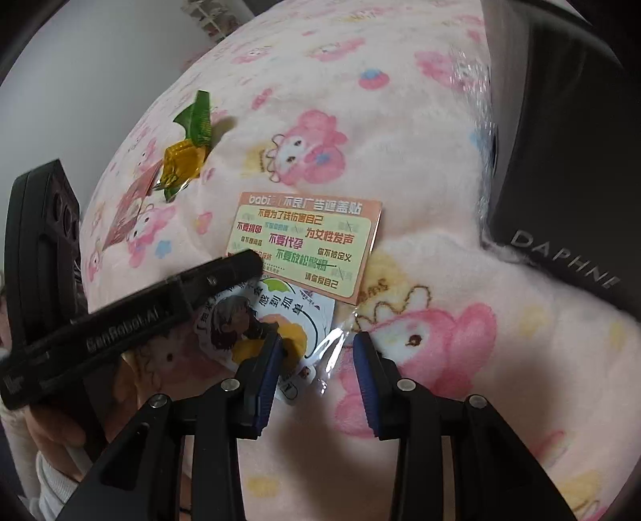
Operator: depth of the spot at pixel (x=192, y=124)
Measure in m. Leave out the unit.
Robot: 0.208
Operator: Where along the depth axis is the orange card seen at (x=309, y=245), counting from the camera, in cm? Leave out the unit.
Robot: 13.5
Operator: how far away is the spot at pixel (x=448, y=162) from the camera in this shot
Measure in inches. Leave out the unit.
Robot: 4.5
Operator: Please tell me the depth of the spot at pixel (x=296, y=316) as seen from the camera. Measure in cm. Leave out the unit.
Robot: 12.6
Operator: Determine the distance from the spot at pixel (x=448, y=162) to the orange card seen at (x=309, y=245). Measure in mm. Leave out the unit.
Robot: 94
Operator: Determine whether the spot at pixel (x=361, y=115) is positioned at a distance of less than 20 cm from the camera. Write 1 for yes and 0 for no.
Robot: 1
